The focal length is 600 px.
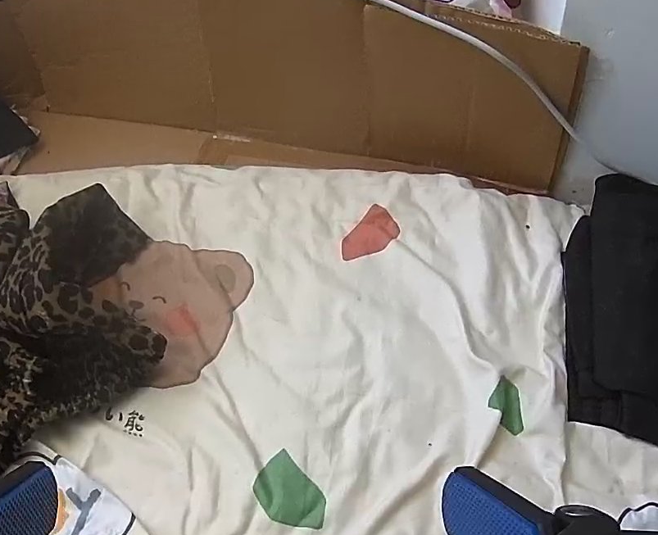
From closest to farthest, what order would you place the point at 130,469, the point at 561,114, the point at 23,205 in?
the point at 130,469, the point at 561,114, the point at 23,205

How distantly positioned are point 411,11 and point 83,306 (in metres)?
0.424

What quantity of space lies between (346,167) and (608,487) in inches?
18.92

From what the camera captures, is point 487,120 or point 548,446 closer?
point 548,446

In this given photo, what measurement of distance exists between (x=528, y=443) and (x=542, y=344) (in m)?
0.105

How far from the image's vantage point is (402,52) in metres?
0.631

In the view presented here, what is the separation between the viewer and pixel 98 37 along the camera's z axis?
74.5 centimetres

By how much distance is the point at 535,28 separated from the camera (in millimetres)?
575

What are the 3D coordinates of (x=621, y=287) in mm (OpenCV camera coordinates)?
(301, 15, 573)

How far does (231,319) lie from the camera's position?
596mm

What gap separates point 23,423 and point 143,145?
0.446 meters

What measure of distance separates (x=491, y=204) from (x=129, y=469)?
1.541ft

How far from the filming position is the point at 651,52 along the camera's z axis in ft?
1.784

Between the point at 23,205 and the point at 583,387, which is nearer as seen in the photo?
the point at 583,387

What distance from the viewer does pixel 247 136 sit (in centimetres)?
80.1

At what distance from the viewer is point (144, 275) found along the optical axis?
629 millimetres

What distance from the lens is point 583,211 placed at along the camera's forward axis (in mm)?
686

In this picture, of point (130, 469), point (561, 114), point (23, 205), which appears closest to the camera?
point (130, 469)

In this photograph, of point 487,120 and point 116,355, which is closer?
point 116,355

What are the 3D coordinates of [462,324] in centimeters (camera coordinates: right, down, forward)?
(13.0, 5.4, 58.2)

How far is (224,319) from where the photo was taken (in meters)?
0.596

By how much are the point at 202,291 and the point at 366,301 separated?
168 millimetres

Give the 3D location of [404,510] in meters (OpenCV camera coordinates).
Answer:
(0.066, 0.200, 0.478)
